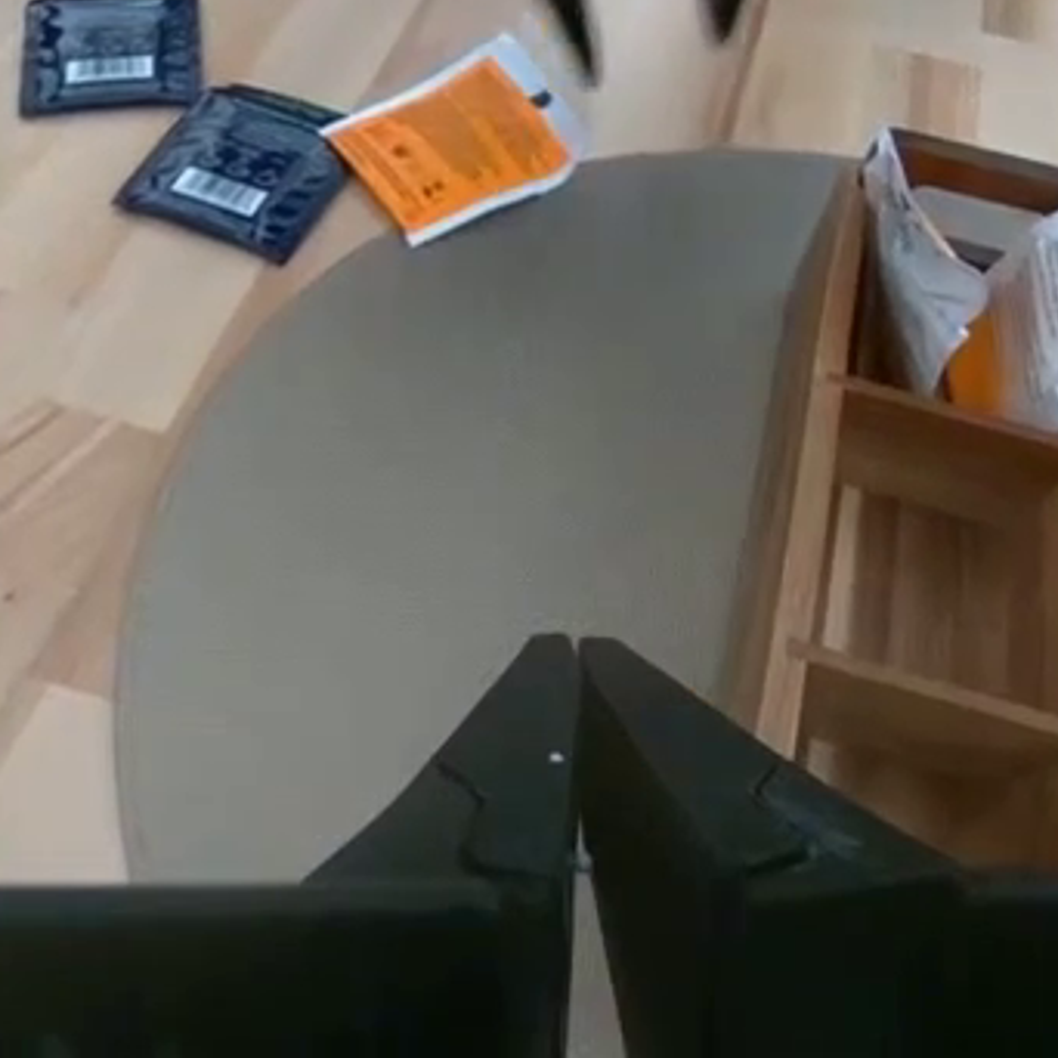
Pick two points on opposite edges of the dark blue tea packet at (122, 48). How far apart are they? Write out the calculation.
Physical size ~ 6.5 cm
Opposite edges: (23, 54), (199, 44)
Size in pixels = sqrt((199 - 23)**2 + (54 - 44)**2) = 176 px
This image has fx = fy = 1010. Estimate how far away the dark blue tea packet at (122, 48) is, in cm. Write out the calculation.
Depth = focal length * physical size / size in pixels = 1010 * 6.5 / 176 = 37.3 cm
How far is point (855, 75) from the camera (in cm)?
40.8
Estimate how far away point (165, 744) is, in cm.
24.5
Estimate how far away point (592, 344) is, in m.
0.32
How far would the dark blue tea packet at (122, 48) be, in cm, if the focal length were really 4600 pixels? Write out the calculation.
Depth = focal length * physical size / size in pixels = 4600 * 6.5 / 176 = 169.9 cm
